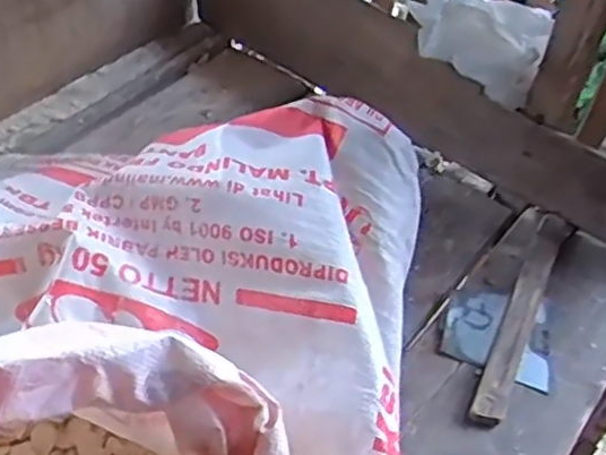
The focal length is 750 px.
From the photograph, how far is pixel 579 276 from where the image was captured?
82.2cm

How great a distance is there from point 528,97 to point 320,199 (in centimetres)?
32.0

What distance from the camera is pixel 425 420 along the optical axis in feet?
2.217

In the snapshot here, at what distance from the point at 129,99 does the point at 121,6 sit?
5.31 inches

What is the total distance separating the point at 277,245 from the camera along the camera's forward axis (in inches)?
24.31

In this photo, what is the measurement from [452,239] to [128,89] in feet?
1.612

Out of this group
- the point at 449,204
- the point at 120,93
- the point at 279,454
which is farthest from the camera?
the point at 120,93

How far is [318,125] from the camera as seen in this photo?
700 mm

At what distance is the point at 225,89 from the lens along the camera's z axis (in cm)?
105.2

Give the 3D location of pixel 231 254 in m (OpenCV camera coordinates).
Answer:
(-0.061, 0.022, 0.628)

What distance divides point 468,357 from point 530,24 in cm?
35.9

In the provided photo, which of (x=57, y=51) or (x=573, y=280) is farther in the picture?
(x=57, y=51)

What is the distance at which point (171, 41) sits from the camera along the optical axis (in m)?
1.144

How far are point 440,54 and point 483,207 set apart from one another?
191mm

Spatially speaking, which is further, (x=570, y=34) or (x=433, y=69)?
(x=433, y=69)

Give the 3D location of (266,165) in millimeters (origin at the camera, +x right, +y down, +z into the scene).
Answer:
(-33, -55, 667)

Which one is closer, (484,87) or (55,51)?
(484,87)

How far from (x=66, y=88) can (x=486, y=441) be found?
0.731m

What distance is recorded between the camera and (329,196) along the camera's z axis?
646mm

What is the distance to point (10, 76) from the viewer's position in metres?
0.981

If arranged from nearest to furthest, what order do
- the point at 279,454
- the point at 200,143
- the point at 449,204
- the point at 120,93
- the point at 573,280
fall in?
the point at 279,454
the point at 200,143
the point at 573,280
the point at 449,204
the point at 120,93

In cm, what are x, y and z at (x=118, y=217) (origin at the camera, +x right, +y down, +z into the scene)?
(-16.6, -0.9, 66.3)

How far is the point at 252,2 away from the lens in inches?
40.80
